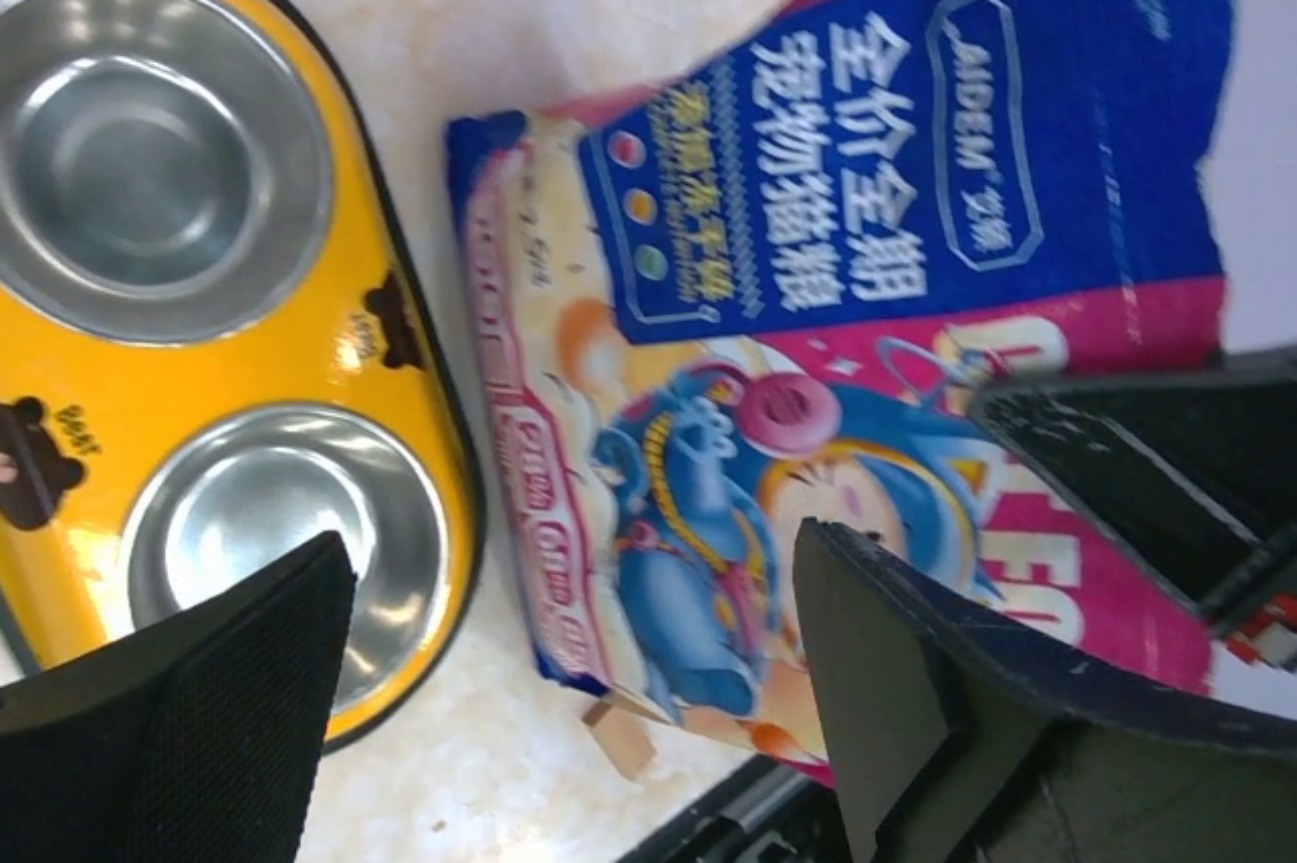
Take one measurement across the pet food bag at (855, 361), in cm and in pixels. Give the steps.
True size ≈ 25.9 cm
Endpoints: (481, 361), (1201, 361)
Size in the image = 1201 − 481 = 720 px
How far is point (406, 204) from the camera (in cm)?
43.0
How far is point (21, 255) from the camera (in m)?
0.320
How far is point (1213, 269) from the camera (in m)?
0.214
